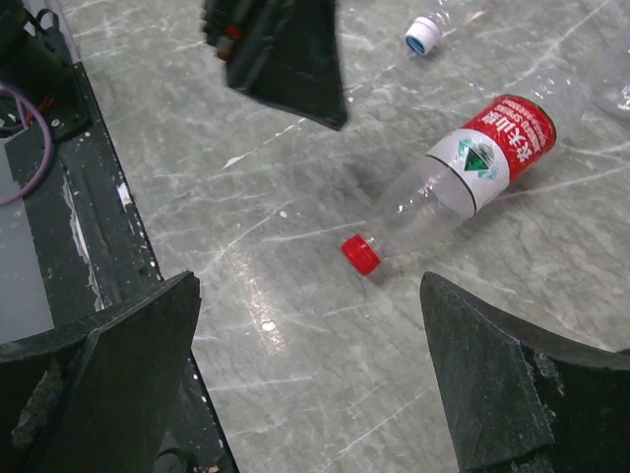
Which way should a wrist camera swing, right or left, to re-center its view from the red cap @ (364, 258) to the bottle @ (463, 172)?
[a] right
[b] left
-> [a]
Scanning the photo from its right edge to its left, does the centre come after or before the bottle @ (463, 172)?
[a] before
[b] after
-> [b]
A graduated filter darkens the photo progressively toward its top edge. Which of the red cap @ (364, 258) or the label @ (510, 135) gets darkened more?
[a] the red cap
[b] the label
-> [b]
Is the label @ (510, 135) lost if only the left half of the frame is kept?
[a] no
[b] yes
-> [b]
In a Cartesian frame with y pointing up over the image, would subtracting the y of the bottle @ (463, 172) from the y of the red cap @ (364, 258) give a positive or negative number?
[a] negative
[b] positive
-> [a]
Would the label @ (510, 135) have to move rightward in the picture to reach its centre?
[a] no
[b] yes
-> [a]
